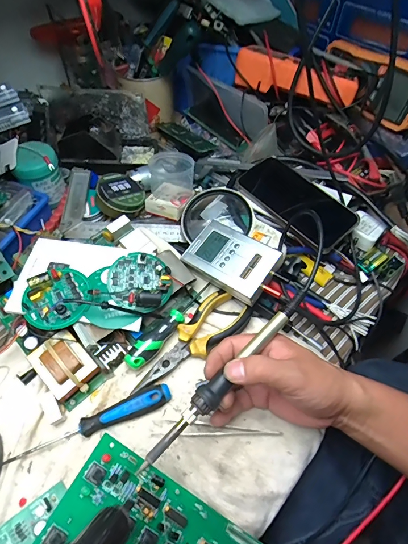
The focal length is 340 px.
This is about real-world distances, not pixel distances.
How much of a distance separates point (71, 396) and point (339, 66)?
0.572m

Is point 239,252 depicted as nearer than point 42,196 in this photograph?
Yes

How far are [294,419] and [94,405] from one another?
20.3cm

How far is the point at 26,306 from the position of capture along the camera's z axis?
1.159ft

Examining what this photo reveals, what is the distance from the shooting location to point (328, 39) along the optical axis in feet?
1.805

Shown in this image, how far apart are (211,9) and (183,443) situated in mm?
614

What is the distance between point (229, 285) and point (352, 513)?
0.268 m

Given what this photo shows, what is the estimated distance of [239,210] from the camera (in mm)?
493

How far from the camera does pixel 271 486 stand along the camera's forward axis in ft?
1.077

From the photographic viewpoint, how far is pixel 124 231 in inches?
17.49

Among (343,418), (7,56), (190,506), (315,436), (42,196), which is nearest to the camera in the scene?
(190,506)

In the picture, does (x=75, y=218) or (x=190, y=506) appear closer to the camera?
(x=190, y=506)

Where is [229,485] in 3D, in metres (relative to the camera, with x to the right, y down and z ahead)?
(0.024, 0.200, 0.319)

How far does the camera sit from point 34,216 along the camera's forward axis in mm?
442

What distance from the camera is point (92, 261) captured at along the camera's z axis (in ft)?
1.294

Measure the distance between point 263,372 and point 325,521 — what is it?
205 millimetres

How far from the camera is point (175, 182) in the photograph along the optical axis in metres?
0.516

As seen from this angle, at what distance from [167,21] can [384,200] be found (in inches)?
16.81

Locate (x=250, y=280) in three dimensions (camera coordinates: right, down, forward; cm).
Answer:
(5.2, 1.0, 37.9)

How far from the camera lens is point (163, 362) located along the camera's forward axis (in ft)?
1.209

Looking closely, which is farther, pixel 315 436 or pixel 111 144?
pixel 111 144

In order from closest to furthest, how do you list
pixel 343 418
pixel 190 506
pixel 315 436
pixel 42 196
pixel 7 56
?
pixel 190 506
pixel 343 418
pixel 315 436
pixel 42 196
pixel 7 56

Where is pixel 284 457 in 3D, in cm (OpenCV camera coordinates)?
(8.1, 18.6, 34.2)
